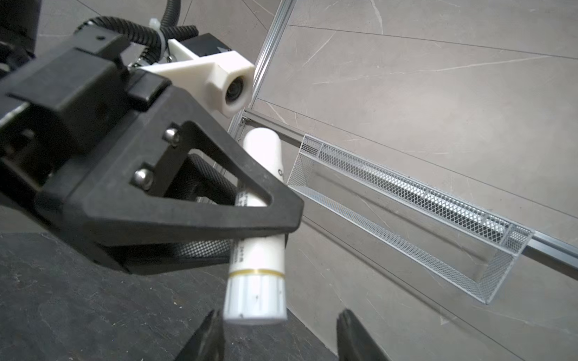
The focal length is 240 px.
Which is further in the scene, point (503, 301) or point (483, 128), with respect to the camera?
point (483, 128)

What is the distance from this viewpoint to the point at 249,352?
17.62 inches

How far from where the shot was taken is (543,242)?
43.7cm

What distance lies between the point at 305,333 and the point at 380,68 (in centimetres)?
67.2

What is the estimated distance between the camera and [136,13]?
1.755ft

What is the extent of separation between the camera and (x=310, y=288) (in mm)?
646

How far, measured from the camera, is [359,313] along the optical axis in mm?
578

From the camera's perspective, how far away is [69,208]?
0.071 metres

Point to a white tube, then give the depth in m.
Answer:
(257, 265), 0.096 m

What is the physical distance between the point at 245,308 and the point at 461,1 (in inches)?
30.93

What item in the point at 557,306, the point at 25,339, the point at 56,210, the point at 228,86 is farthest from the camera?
the point at 557,306

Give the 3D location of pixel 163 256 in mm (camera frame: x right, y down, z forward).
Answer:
(-63, 36, 115)

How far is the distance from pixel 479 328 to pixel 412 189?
28.1 centimetres

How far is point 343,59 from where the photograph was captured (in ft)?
2.326

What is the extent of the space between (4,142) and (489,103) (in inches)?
27.29

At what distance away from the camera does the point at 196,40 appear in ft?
0.535

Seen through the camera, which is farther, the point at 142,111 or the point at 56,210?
the point at 142,111

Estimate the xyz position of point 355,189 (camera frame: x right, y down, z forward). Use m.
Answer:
(0.174, 0.024, 0.634)
